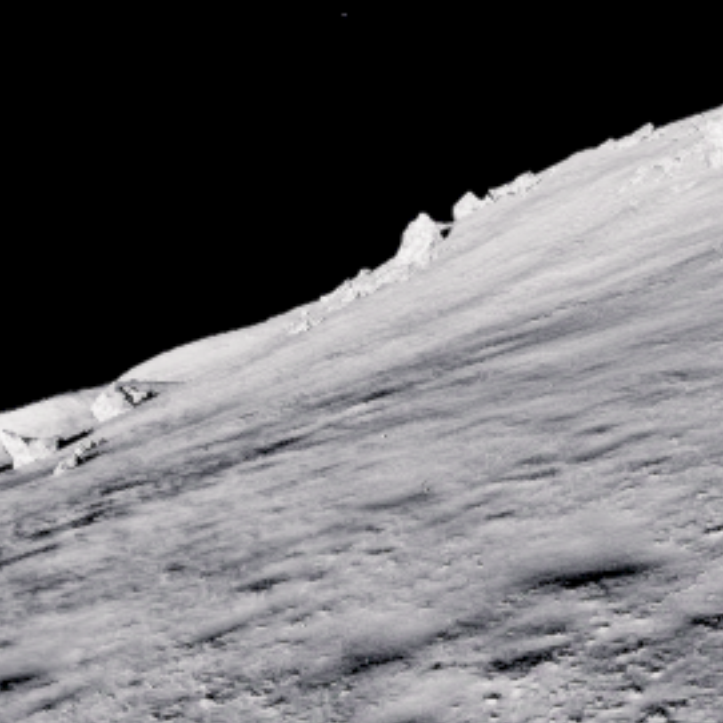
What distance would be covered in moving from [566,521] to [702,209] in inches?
1164

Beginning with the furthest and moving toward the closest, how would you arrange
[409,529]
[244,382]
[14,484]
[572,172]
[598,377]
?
[572,172] → [244,382] → [14,484] → [598,377] → [409,529]

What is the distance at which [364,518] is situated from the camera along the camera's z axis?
992 centimetres

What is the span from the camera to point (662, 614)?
5080mm

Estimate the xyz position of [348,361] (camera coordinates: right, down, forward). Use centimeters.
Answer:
(-33, -9, 3557)

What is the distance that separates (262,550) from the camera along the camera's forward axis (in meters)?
10.2

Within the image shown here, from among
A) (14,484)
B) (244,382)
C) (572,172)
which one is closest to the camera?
(14,484)

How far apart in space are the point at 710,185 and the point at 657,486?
3377cm

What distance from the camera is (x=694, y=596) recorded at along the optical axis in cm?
515

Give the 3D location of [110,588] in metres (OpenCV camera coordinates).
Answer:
(-2.93, 2.69, 11.15)

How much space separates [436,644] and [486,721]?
1.23 m

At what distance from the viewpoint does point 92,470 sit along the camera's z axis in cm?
3170

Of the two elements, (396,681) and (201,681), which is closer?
(396,681)

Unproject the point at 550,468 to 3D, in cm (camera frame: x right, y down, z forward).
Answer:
(208, 113, 913)

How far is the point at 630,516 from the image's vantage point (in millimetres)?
6878

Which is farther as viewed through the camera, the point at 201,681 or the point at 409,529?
the point at 409,529

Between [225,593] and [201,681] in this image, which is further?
[225,593]

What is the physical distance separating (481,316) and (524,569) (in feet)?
84.4

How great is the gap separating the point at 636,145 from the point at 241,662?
175ft

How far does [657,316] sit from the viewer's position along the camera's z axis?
16691 mm

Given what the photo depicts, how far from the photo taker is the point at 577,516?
7.36 metres

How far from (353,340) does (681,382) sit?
31813mm

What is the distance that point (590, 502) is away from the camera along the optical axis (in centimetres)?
757
